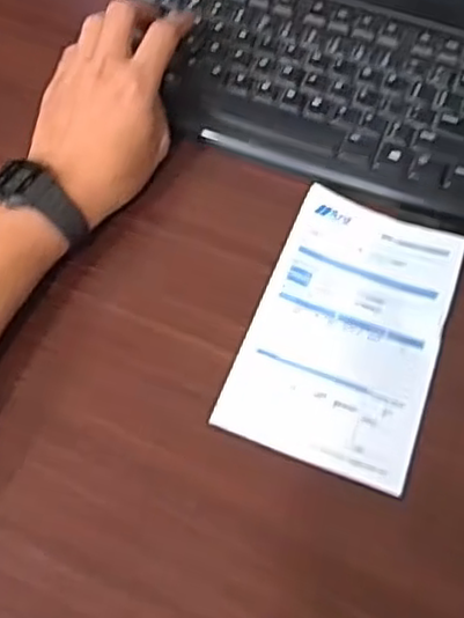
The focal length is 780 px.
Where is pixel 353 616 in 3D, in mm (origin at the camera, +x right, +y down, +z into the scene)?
(57, 139, 397)

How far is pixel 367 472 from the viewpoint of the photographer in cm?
42.8

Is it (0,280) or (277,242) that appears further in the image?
(277,242)

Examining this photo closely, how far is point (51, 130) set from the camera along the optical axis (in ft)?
1.546

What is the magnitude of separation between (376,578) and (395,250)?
0.187 meters

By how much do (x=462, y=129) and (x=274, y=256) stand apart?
15.6 cm

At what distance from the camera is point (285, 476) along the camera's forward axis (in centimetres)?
42.9

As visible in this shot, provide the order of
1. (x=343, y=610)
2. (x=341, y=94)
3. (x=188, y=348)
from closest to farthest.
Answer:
(x=343, y=610)
(x=188, y=348)
(x=341, y=94)

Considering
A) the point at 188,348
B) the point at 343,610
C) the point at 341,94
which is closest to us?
the point at 343,610

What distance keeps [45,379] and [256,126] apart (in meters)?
0.212

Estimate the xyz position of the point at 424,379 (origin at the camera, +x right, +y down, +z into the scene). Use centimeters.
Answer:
(10.8, 3.7, 45.0)

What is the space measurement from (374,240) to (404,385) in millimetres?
96

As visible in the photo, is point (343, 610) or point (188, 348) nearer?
point (343, 610)

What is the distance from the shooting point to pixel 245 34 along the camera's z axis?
0.542 metres

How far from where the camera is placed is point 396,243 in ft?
1.609

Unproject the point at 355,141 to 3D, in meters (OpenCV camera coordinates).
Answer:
(0.082, -0.112, 0.505)

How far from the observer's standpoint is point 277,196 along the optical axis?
499 mm

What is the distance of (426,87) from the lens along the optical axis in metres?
0.519

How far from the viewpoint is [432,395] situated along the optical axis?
0.446 m

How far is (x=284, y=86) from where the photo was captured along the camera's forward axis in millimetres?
526

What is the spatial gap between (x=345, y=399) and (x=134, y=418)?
0.115 meters

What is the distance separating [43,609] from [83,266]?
182 millimetres
